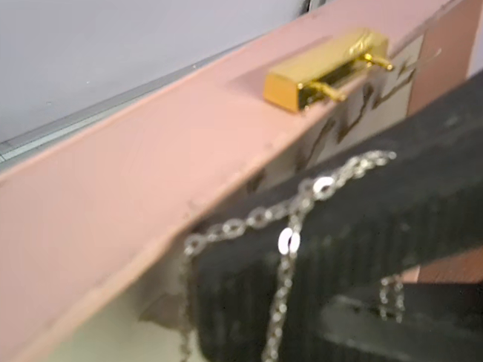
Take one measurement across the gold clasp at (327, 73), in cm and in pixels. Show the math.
Actual size ≈ 1.2 cm
Edges: (315, 45), (340, 100)
Apparent size = √((340 - 315)² + (100 - 45)²) = 60 px
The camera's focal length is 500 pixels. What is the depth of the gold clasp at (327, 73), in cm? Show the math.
Distance = focal length · actual size / apparent size = 500 · 1.2 / 60 = 10.0 cm
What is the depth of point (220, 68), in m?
0.103
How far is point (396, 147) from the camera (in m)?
0.066
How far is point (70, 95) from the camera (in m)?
0.426
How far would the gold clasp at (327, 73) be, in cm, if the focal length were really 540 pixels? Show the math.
Distance = focal length · actual size / apparent size = 540 · 1.2 / 60 = 10.8 cm
